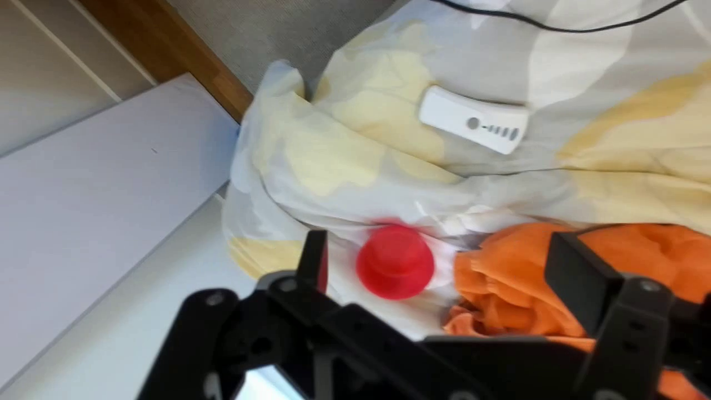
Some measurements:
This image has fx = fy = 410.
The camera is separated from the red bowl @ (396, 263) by 643 millimetres.
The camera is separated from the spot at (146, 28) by 1354 millimetres.
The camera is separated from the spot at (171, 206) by 1075 millimetres.
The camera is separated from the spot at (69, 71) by 1150 millimetres.
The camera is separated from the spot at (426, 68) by 511 millimetres.
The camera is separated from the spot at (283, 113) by 611 millimetres.
